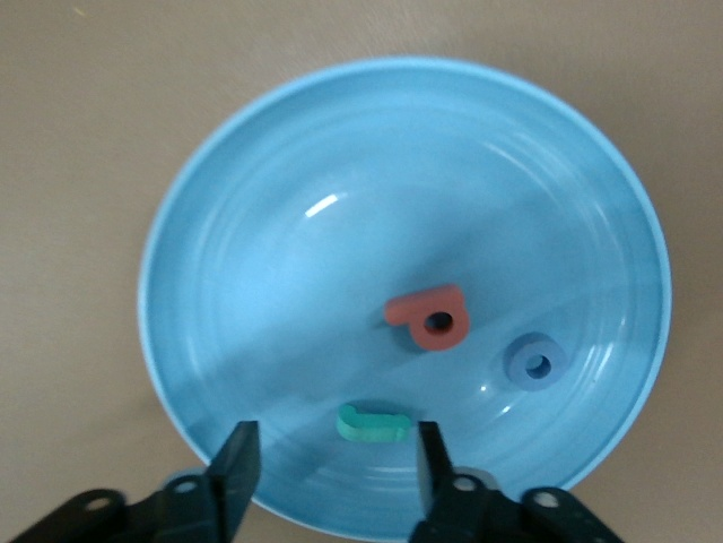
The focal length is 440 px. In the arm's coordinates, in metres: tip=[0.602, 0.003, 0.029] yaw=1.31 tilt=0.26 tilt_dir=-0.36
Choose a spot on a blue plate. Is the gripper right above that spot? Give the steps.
Blue plate: pixel (375, 181)
Spot straight below the gripper: (343, 394)
Error right in the image ≈ 0.016 m
Error up in the image ≈ 0.091 m
Image right, in the arm's axes = (cos(yaw), sin(yaw)) = (cos(1.31), sin(1.31)) = (0.258, 0.966)
Image up, in the arm's axes = (-sin(yaw), cos(yaw)) = (-0.966, 0.258)
Move = error right × image right + error up × image up = 0.016 × (0.258, 0.966) + 0.091 × (-0.966, 0.258) = (-0.084, 0.039) m
Target = tip + move = (0.602, 0.003) + (-0.084, 0.039) = (0.518, 0.042) m
Distance to move = √((-0.084)² + 0.039²) = 0.093 m
Lined up (within 0.02 m)? 0.093 ≥ 0.02, so no
